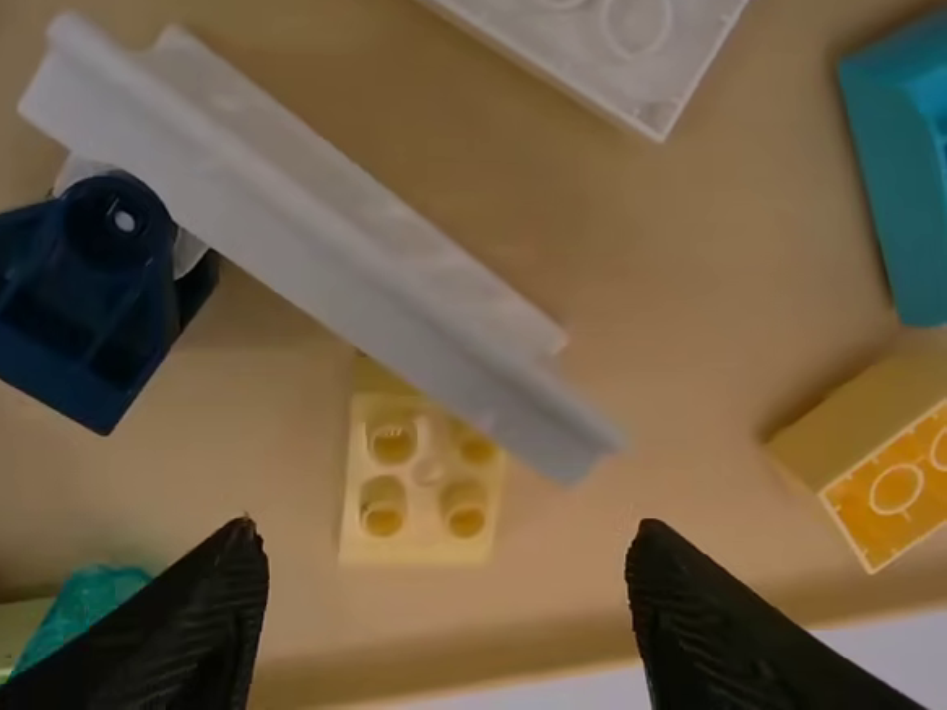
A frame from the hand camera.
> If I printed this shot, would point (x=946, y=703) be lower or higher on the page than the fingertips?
Point (x=946, y=703) is lower in the shot.
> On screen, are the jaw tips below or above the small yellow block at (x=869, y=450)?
In the picture, the jaw tips are below the small yellow block at (x=869, y=450).
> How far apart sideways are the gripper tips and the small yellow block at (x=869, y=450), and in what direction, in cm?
Best guess: 9.4cm right.
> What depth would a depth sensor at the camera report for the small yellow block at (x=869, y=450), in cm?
Roughly 13.9cm.
